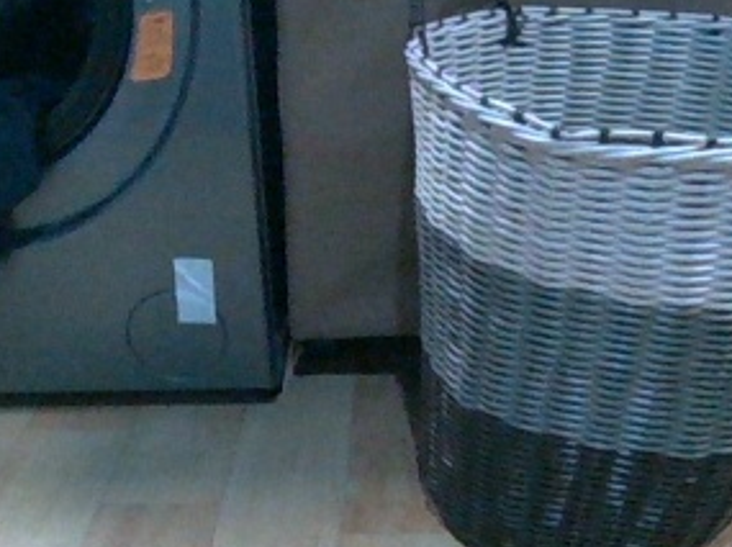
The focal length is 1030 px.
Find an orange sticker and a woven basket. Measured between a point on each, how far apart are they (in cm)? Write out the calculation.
Orange sticker: pixel (157, 32), depth ≈ 94.4 cm
Woven basket: pixel (663, 199), depth ≈ 70.1 cm
Gap across the image ≈ 44.6 cm
Depth gap = 94.4 - 70.1 = 24.3 cm
Total distance = sqrt(gap across the image^2 + depth gap^2) = sqrt(44.6^2 + 24.3^2) = 50.8 cm
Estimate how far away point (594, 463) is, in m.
0.835
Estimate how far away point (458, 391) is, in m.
0.883
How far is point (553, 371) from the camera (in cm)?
80.6
